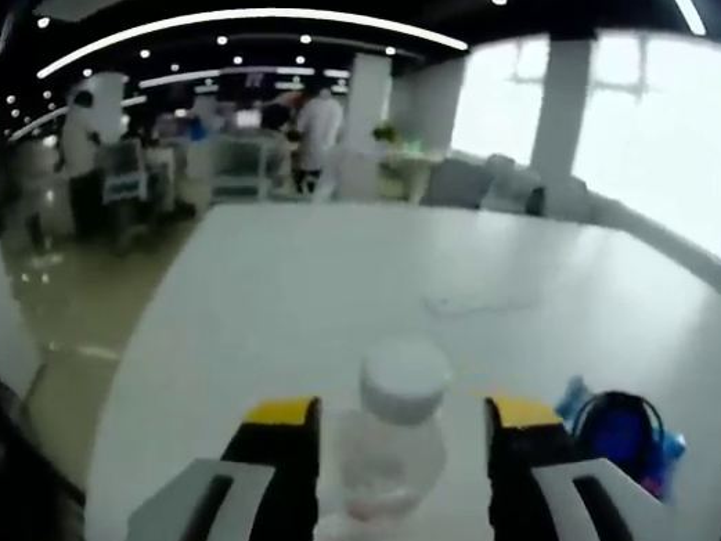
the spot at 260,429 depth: 0.08 m
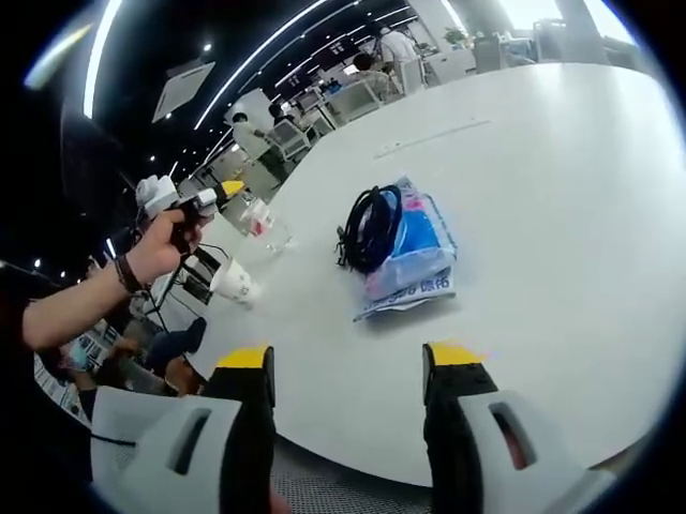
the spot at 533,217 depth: 0.18 m
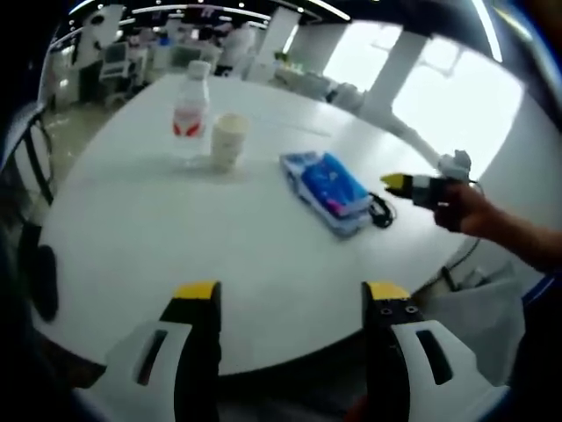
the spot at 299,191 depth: 0.33 m
